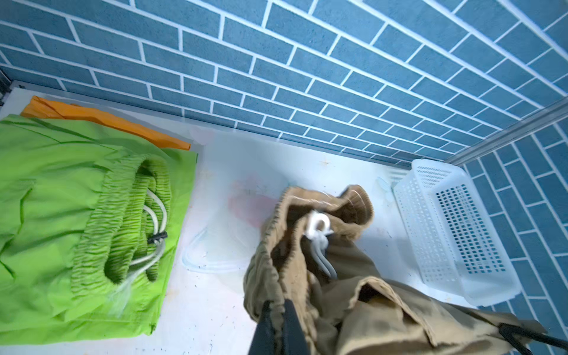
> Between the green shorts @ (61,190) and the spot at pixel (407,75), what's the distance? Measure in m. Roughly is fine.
It's about 0.61 m.
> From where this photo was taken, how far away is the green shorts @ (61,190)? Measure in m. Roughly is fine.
0.25 m from the camera.
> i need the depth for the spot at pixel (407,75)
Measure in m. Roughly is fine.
I'd estimate 0.41 m.
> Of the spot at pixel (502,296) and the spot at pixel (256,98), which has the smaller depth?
The spot at pixel (256,98) is in front.
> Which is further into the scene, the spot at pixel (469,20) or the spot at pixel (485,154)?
the spot at pixel (485,154)
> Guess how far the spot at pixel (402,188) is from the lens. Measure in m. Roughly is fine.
That's 0.62 m.
